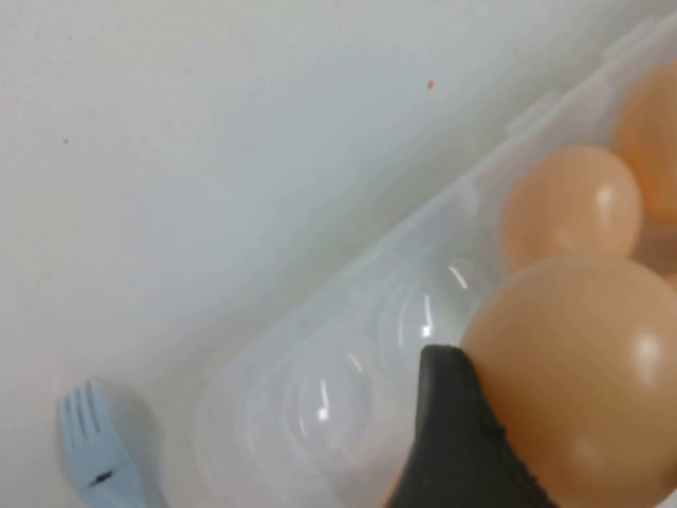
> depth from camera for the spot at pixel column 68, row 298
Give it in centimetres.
27.7
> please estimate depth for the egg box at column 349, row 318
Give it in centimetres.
24.3
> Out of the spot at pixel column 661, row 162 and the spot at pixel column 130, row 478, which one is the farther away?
spot at pixel column 130, row 478
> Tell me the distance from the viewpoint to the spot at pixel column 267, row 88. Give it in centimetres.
26.9
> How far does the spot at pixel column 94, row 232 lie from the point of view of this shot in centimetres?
27.8
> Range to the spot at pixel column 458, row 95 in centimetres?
25.0
